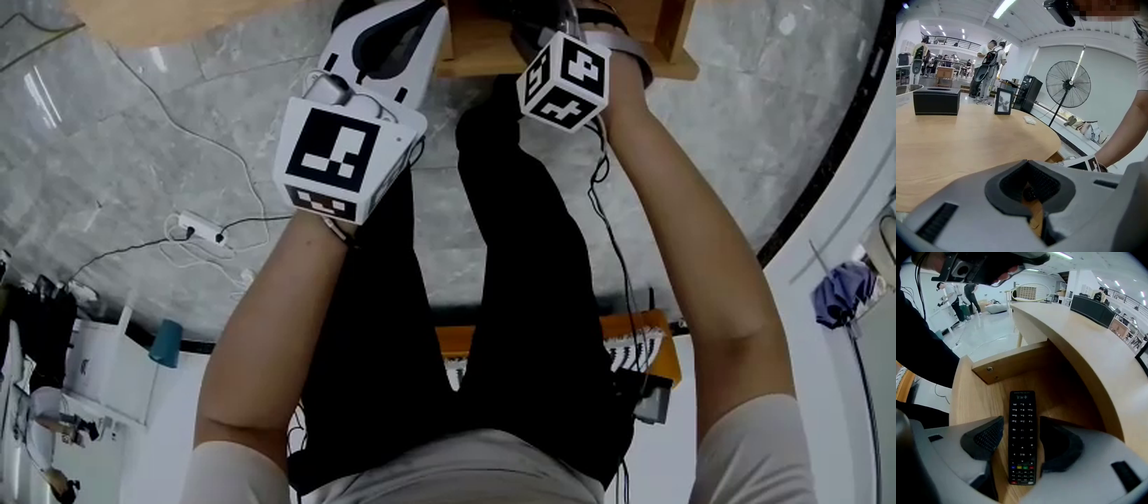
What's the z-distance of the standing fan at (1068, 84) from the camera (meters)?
0.96 metres

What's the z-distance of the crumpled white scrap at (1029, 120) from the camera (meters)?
0.49 metres

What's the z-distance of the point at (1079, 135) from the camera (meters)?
1.26 metres

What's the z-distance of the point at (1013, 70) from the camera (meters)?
2.94 metres

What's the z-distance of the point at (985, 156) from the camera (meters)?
0.19 metres

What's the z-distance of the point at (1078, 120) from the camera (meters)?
1.36 metres

